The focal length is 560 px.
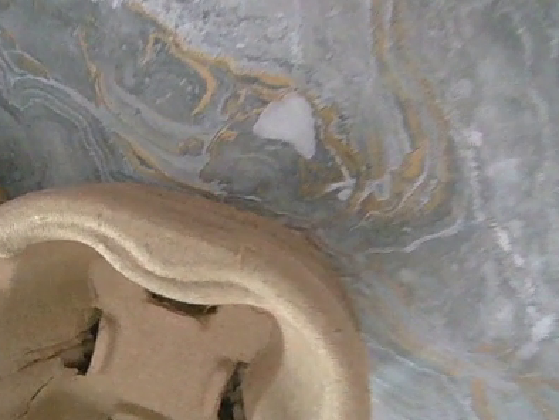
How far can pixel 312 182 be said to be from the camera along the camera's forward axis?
0.613 ft

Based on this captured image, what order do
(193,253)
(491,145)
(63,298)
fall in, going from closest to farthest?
(193,253) < (63,298) < (491,145)

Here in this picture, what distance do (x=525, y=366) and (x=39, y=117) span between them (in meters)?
0.187

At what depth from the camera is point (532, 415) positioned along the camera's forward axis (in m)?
0.189

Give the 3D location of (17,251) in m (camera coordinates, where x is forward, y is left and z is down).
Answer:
(0.127, 0.063, 0.010)

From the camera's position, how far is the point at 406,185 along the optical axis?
185 mm

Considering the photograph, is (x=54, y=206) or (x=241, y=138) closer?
(x=54, y=206)

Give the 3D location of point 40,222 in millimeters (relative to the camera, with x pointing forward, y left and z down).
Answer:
(118, 53, 3)

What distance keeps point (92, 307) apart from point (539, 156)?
0.143 meters

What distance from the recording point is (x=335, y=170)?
0.186 metres

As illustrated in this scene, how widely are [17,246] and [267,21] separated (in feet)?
0.350

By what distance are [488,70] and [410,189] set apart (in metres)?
0.042

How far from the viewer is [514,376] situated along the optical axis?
18.8 centimetres

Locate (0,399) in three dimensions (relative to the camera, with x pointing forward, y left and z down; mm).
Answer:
(134, 72, 49)

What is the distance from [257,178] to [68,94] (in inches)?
2.87

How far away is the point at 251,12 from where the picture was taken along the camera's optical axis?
0.183 metres

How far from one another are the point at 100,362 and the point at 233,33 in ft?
0.369

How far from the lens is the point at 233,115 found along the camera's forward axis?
7.35 inches

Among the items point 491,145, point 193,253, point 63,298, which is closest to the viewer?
point 193,253

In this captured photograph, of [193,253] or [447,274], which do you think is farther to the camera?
[447,274]

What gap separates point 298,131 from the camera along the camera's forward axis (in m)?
0.186

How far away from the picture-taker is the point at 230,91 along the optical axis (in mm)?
186
